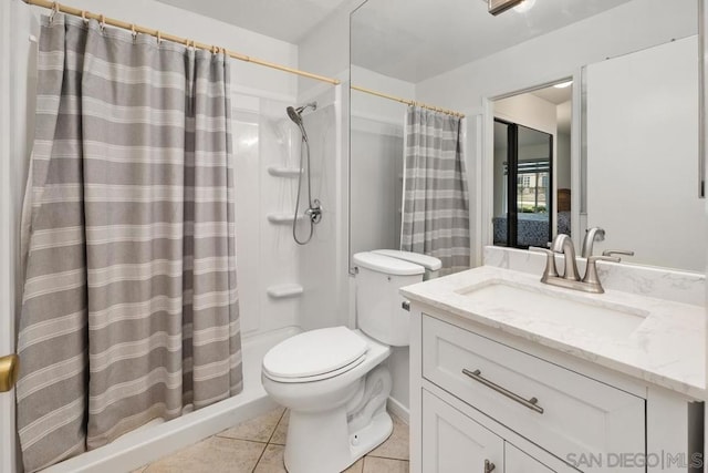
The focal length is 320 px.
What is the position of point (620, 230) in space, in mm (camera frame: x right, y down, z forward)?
(840, -17, 1008)

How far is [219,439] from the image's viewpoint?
1.55m

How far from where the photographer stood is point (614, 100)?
1.01 meters

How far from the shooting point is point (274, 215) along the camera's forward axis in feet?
7.64

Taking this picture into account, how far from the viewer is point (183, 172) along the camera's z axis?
5.11ft

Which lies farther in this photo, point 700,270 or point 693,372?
point 700,270

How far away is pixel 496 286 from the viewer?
1.17 metres

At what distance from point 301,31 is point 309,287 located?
1.80 metres

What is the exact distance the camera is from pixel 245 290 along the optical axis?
224 centimetres

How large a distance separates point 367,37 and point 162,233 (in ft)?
5.04

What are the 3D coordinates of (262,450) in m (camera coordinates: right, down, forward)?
(-0.43, 0.99, 1.49)

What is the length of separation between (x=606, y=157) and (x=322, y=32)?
6.17ft

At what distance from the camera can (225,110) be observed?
1.65 metres

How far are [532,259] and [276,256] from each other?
67.5 inches

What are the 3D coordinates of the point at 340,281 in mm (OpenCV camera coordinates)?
(-87, 286, 2016)

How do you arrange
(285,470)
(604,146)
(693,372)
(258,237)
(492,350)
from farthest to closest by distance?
1. (258,237)
2. (285,470)
3. (604,146)
4. (492,350)
5. (693,372)

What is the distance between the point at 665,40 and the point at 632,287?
28.1 inches

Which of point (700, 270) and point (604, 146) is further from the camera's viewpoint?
point (604, 146)

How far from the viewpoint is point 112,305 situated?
56.7 inches

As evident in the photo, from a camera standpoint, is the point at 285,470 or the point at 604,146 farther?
the point at 285,470

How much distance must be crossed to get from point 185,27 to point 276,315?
1979 mm

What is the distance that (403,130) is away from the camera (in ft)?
5.51

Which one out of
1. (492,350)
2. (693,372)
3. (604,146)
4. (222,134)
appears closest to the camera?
(693,372)
